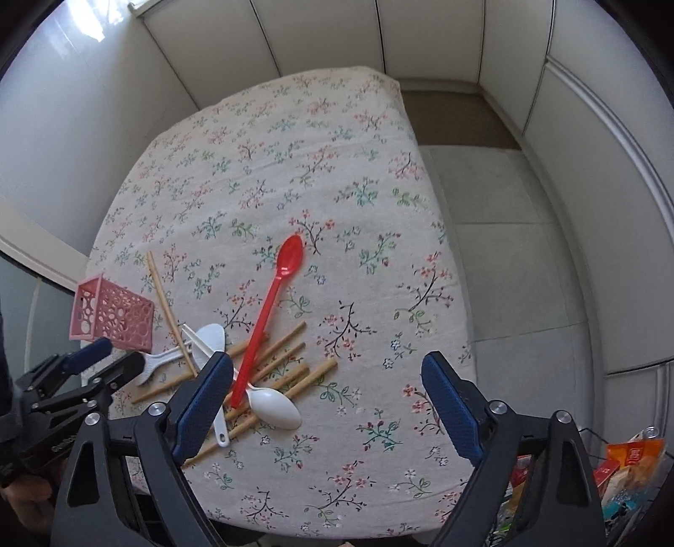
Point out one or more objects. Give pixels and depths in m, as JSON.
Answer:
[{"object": "pink perforated holder", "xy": [111, 313], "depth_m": 0.221}, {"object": "red spoon", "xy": [265, 309], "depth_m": 0.252}, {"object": "floral cloth", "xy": [315, 147], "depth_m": 0.339}, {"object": "white spoon", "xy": [274, 406], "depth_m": 0.216}]

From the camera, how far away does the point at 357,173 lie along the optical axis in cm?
30.3

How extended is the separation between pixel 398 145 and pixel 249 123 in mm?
284

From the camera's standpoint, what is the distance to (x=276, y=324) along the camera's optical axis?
0.259 m

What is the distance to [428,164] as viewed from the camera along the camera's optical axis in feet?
2.256

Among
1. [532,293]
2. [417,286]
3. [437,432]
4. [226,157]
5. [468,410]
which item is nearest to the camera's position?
[468,410]

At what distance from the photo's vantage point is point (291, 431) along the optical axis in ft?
0.718

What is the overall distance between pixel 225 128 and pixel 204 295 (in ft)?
1.154

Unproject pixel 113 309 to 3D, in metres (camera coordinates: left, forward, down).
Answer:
(0.255, 0.226, 0.030)

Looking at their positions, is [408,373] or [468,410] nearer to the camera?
[468,410]

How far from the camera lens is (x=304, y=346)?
245 mm

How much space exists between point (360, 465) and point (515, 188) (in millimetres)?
820

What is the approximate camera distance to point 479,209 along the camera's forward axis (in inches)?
23.79

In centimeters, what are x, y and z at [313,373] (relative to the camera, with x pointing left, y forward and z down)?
(1.4, 22.9, 8.2)

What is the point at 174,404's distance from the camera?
73 millimetres

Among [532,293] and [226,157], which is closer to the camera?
[226,157]

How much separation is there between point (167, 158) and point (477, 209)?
78.5 centimetres

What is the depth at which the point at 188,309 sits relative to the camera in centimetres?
28.6
